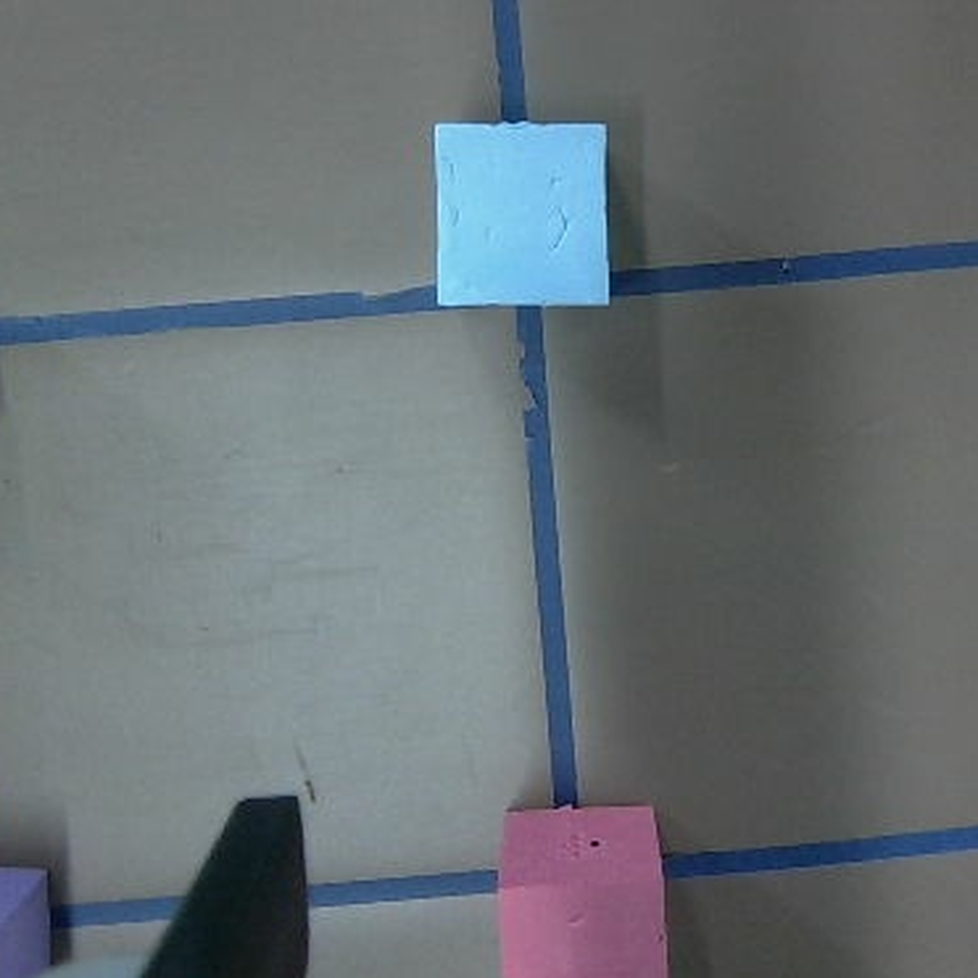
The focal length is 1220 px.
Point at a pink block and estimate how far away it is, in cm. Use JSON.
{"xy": [583, 902], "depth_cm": 43.8}
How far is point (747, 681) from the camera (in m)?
0.492
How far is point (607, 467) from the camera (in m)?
0.483
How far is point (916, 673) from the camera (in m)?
0.493
